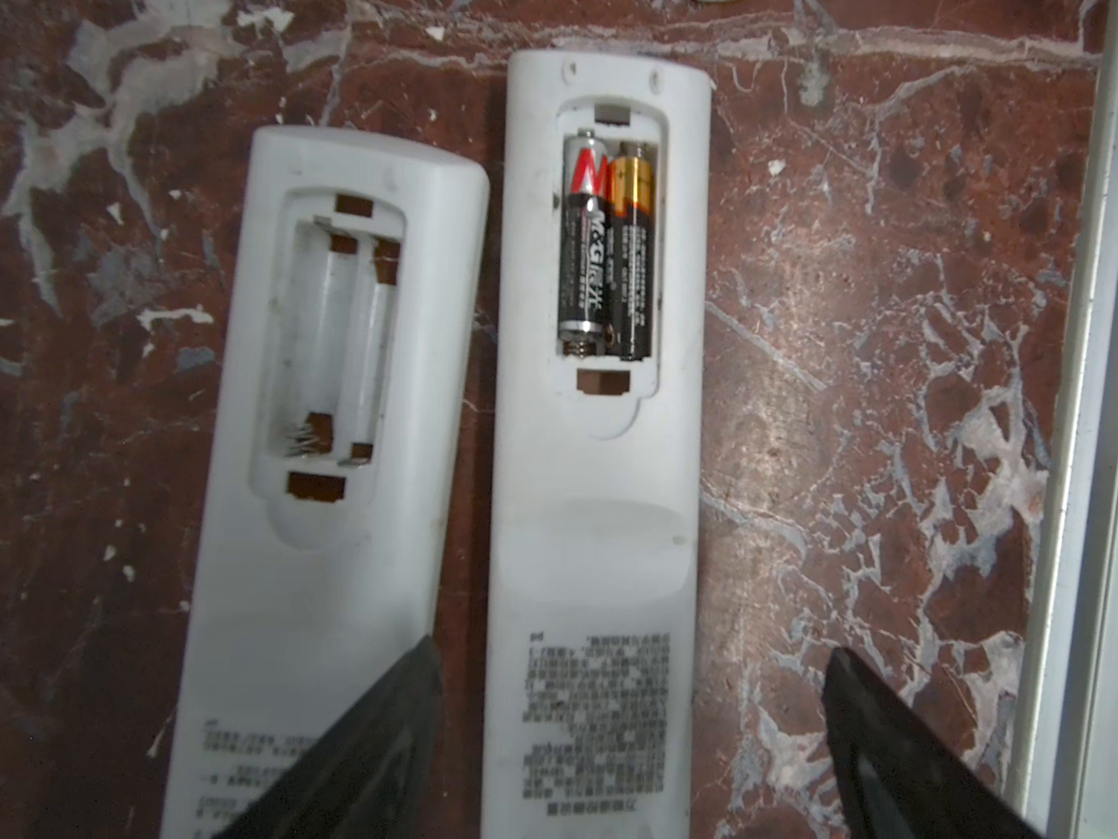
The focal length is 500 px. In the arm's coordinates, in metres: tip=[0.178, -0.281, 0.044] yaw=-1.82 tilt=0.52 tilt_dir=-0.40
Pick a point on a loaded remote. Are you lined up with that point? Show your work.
Loaded remote: pixel (599, 565)
Where the gripper would land: (618, 636)
Error right in the picture ≈ -0.005 m
Error up in the picture ≈ 0.015 m
Picture right, in the arm's axes = (cos(yaw), sin(yaw)) = (cos(-1.82), sin(-1.82)) = (-0.247, -0.969)
Picture up, in the arm's axes = (-sin(yaw), cos(yaw)) = (0.969, -0.247)
Move = error right · picture right + error up · picture up = -0.005 · (-0.247, -0.969) + 0.015 · (0.969, -0.247) = (0.016, 0.001) m
Target = tip + move = (0.178, -0.281) + (0.016, 0.001) = (0.194, -0.280) m
Distance to move = √(0.016² + 0.001²) = 0.016 m
Lined up (within 0.02 m)? 0.016 < 0.02, so yes
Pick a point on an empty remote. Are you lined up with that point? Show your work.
Empty remote: pixel (322, 580)
Where the gripper would land: (618, 636)
Error right in the picture ≈ -0.064 m
Error up in the picture ≈ 0.015 m
Picture right, in the arm's axes = (cos(yaw), sin(yaw)) = (cos(-1.82), sin(-1.82)) = (-0.247, -0.969)
Picture up, in the arm's axes = (-sin(yaw), cos(yaw)) = (0.969, -0.247)
Move = error right · picture right + error up · picture up = -0.064 · (-0.247, -0.969) + 0.015 · (0.969, -0.247) = (0.030, 0.058) m
Target = tip + move = (0.178, -0.281) + (0.030, 0.058) = (0.208, -0.223) m
Distance to move = √(0.030² + 0.058²) = 0.065 m
Lined up (within 0.02 m)? 0.065 ≥ 0.02, so no
